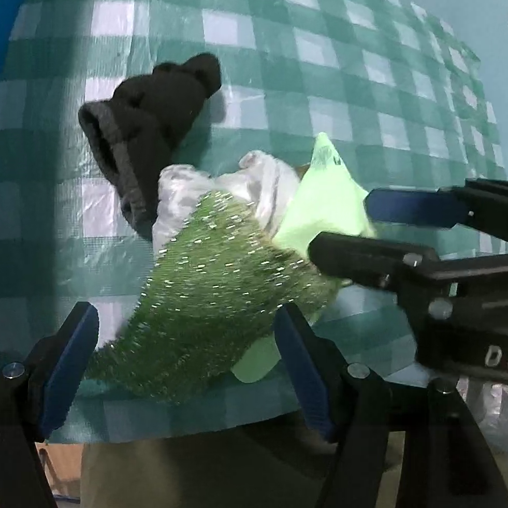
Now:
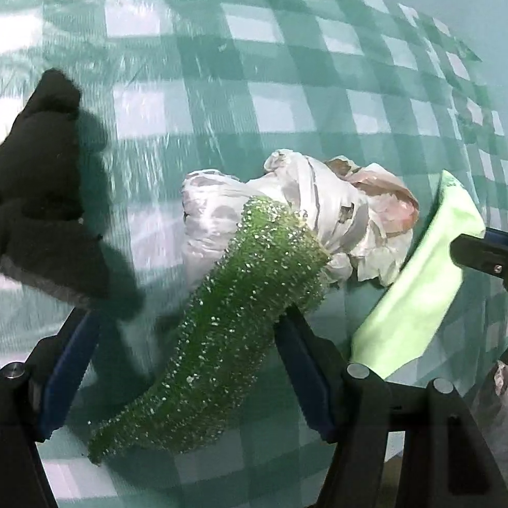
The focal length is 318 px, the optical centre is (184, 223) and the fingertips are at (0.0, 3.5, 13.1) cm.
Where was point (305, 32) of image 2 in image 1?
[335, 6]
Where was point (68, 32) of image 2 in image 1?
out of view
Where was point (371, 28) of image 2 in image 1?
[385, 14]
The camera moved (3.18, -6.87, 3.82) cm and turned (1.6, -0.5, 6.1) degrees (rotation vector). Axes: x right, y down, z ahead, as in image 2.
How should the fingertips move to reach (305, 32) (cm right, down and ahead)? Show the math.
In image 1: (335, 6)
Lens distortion: too large to triangulate
Depth ≈ 16.6 cm
Right of the camera ≈ 7.7 cm
Down from the camera ≈ -12.2 cm
Offset = (right, down, depth) - fingertips = (7.7, -12.2, 16.6) - (0.0, 3.5, 13.1) = (7.7, -15.7, 3.5) cm
Between the fingers? no
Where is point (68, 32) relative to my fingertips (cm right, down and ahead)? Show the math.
In image 1: out of view, so can't triangulate
Depth ≈ 13.4 cm
Right of the camera ≈ -6.0 cm
Down from the camera ≈ -9.8 cm
Offset = (right, down, depth) - fingertips = (-6.0, -9.8, 13.4) - (0.0, 3.5, 13.1) = (-6.0, -13.3, 0.3) cm
Between the fingers? no
